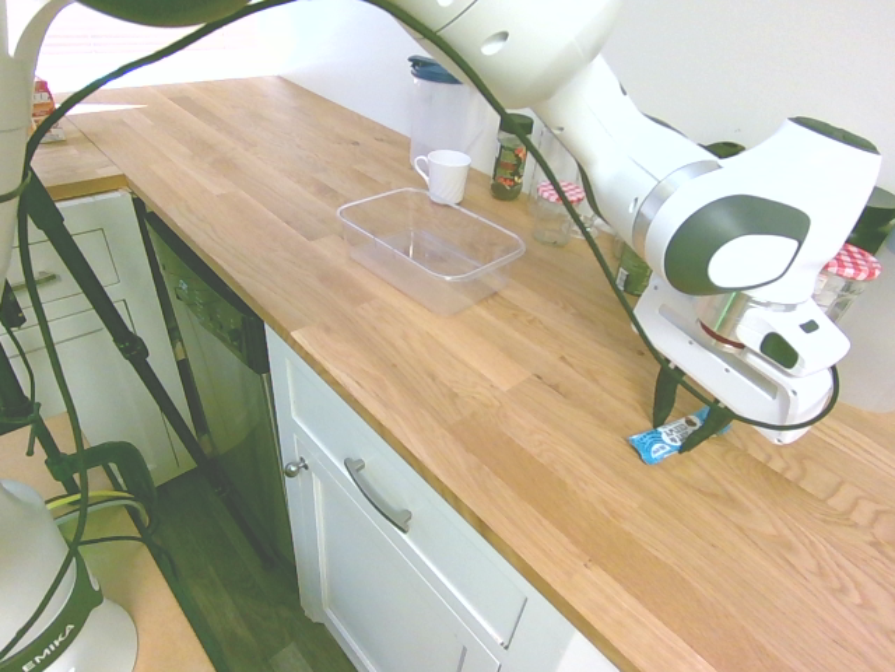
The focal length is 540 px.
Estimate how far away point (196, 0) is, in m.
0.176
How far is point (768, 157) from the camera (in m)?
0.388
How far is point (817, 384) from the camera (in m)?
0.454
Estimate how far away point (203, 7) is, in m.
0.179
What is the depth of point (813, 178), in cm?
38.3
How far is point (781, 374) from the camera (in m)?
0.460
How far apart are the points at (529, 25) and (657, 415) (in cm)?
47.9
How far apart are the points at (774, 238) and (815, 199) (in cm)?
4.8
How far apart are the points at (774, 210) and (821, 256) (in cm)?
8.3
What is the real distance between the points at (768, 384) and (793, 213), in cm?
17.1
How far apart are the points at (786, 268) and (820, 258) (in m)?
0.044
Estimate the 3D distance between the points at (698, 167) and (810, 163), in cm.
7.2
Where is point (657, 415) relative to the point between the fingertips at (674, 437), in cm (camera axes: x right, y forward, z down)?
-1.9, 0.0, -2.5
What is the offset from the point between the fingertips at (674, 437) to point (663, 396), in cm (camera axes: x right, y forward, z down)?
-1.8, -1.5, -4.8
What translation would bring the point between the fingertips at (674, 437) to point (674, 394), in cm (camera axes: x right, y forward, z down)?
-0.7, -1.7, -5.1
